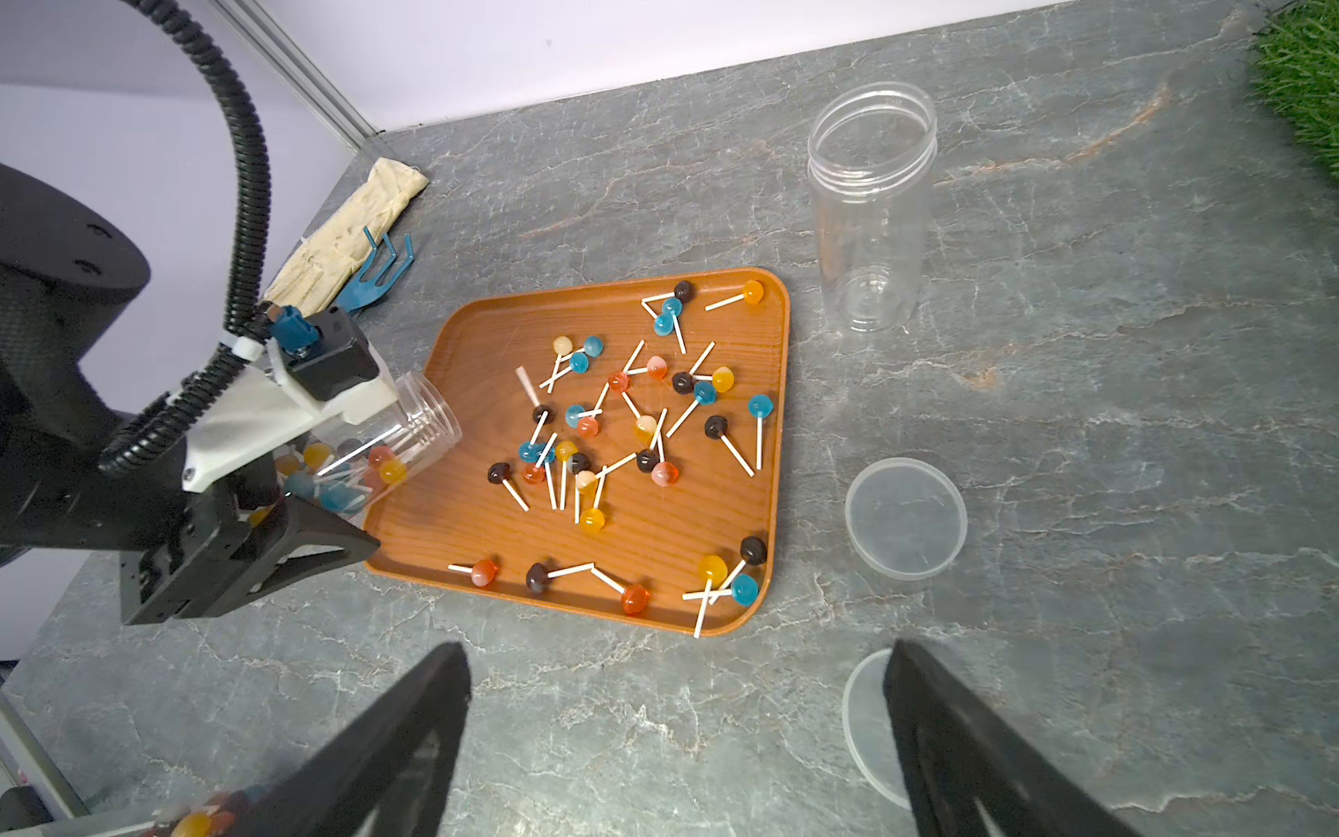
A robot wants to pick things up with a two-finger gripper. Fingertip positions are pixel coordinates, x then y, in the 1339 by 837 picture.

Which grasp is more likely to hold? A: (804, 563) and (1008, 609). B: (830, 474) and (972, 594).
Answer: B

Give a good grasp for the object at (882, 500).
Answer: [[828, 494], [990, 550]]

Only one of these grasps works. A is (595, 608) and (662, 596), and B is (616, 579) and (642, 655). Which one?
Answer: B

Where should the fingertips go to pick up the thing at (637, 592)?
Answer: [[630, 547], [685, 685]]

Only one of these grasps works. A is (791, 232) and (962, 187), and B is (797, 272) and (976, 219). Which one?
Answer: A

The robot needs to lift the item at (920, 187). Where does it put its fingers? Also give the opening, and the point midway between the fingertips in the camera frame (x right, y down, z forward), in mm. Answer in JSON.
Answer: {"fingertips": [[789, 197], [957, 172]], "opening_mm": 75, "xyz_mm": [95, -100, 228]}

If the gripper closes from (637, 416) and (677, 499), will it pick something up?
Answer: Yes

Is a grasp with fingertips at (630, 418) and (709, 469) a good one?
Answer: No

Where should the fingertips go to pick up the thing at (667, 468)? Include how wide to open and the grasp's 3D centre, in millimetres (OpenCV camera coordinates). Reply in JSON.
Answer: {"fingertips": [[635, 416], [679, 502]], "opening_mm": 66, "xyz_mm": [-11, 29, 299]}

